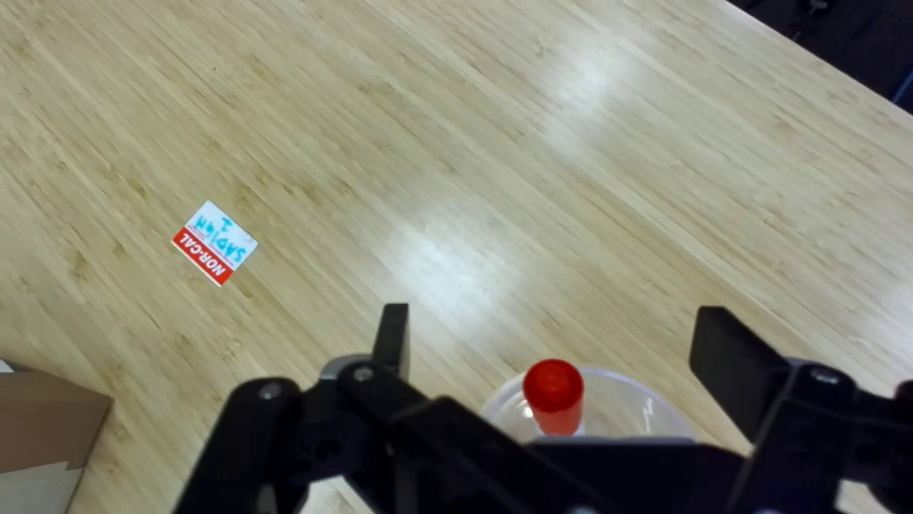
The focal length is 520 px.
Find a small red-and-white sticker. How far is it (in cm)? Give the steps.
Pixel: (214, 241)
Edges: (195, 264), (233, 221)
Size in pixels = sqrt((233 - 195)^2 + (264 - 221)^2) = 57 px
Real size ≈ 3.7 cm
Distance = focal length * real size / size in pixels = 520 * 3.7 / 57 = 33.8 cm
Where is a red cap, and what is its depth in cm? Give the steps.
Pixel: (553, 380)
Edges: (525, 397), (582, 397)
Size in pixels = 582 - 525 = 57 px
Real size ≈ 1.7 cm
Distance = focal length * real size / size in pixels = 520 * 1.7 / 57 = 15.5 cm
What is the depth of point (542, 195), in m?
0.326
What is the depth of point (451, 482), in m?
0.084
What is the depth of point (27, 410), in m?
0.271
